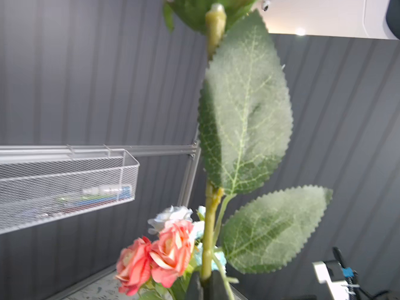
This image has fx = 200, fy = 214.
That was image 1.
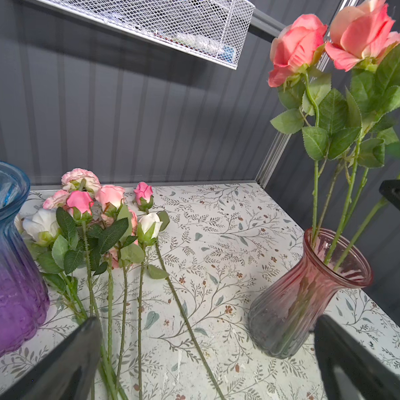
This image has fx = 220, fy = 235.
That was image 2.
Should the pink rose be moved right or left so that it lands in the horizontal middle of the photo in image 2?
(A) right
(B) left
B
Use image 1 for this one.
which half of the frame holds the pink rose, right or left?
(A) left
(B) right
A
